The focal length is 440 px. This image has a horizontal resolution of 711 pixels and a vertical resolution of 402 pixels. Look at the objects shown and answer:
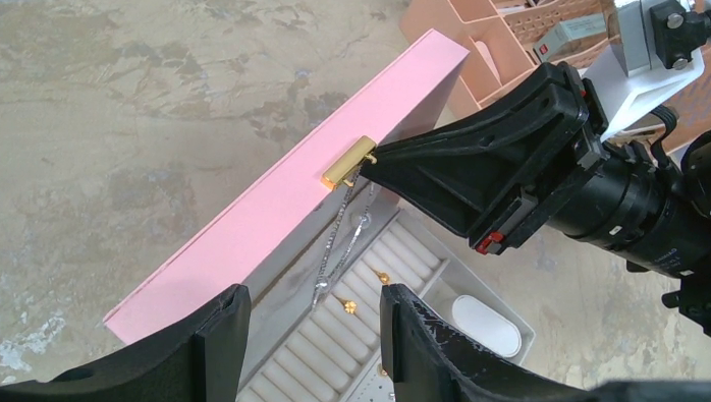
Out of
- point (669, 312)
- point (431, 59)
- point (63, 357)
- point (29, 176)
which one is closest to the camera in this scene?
point (431, 59)

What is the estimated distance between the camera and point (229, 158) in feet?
1.469

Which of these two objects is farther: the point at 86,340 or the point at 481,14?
the point at 481,14

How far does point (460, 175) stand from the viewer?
0.854ft

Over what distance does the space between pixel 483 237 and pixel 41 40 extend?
463 mm

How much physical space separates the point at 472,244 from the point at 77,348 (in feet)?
1.036

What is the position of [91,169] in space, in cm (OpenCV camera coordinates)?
(-24.5, -2.9, 39.7)

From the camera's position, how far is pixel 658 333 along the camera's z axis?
547mm

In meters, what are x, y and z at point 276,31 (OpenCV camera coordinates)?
(-0.096, -0.206, 0.535)

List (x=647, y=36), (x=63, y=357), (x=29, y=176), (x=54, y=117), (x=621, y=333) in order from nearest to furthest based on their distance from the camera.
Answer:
1. (x=647, y=36)
2. (x=63, y=357)
3. (x=29, y=176)
4. (x=54, y=117)
5. (x=621, y=333)

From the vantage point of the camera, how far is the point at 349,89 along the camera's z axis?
0.536 m

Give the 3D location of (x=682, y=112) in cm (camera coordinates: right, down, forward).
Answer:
(45.4, -12.3, 62.0)

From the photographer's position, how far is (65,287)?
1.155ft

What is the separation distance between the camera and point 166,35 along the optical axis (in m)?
0.480

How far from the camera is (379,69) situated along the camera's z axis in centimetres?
56.5

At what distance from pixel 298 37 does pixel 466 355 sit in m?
0.520

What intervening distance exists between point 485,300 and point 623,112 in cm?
22.4

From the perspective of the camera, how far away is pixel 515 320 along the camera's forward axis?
39.0 centimetres

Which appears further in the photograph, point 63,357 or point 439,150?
point 63,357

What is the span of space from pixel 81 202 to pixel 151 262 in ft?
0.271

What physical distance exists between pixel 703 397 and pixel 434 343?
0.062 meters

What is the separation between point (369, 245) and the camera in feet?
1.257

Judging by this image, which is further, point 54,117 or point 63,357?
point 54,117
